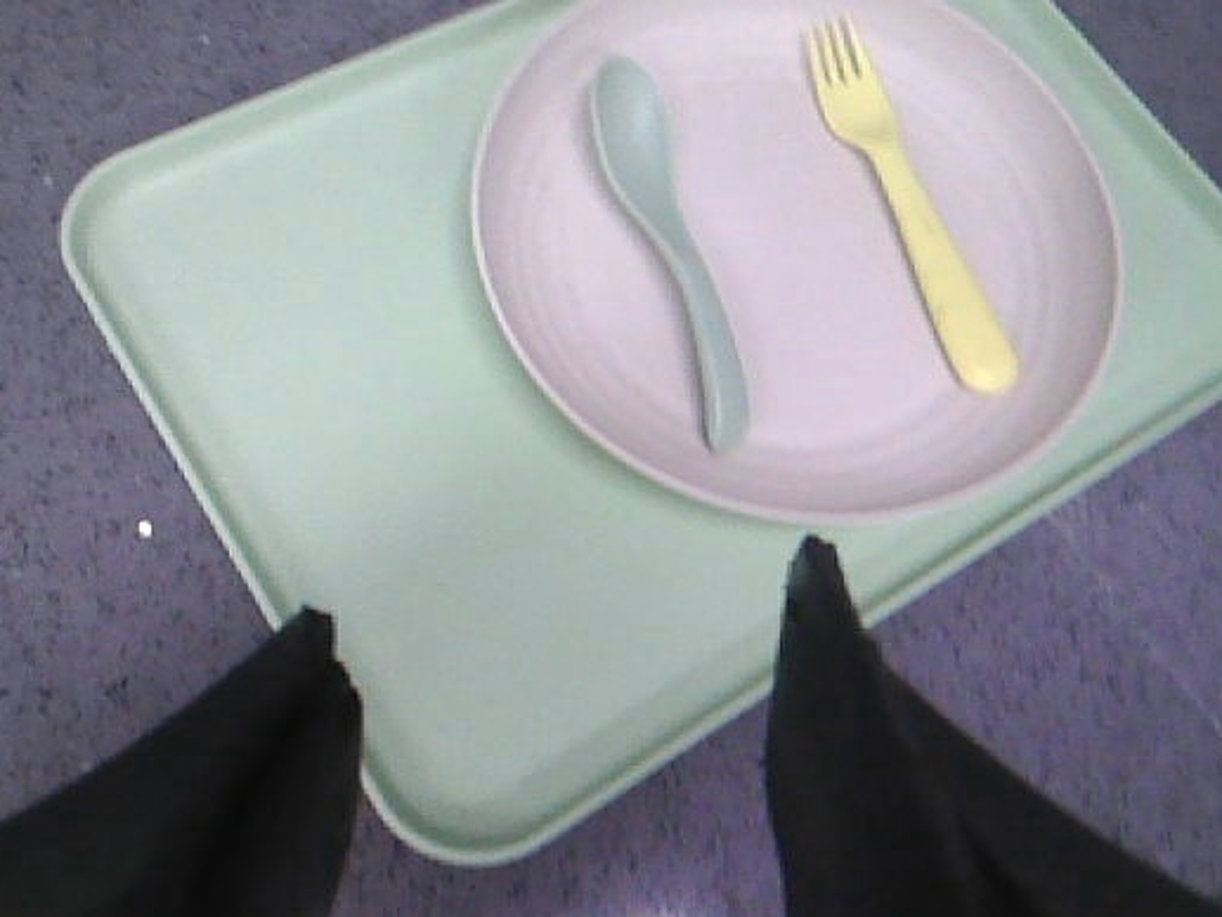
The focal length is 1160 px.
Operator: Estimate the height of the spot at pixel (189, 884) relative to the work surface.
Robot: 273 millimeters
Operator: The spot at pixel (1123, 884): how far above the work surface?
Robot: 284 millimeters
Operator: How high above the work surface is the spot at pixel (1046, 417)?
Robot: 23 millimeters
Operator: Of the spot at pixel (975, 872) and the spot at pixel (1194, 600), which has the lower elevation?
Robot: the spot at pixel (1194, 600)
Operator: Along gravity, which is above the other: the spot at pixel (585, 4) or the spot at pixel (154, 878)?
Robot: the spot at pixel (154, 878)
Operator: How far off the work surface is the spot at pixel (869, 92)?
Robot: 0 millimeters
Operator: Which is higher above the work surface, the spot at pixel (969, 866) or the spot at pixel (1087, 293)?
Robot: the spot at pixel (969, 866)
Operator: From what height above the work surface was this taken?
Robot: 359 millimeters
